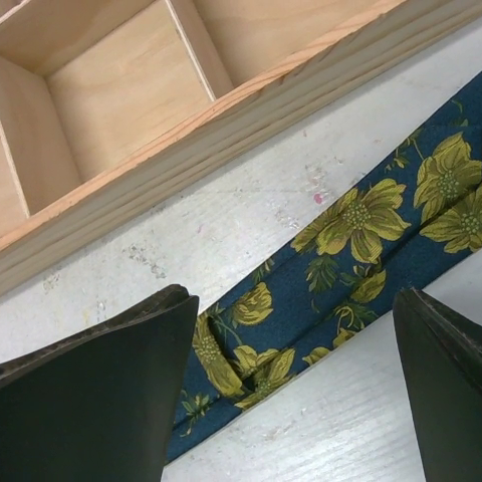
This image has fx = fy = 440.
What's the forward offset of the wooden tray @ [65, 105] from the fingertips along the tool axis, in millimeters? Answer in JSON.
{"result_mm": 155}
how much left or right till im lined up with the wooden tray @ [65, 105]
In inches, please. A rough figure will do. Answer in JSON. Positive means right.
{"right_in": -6}
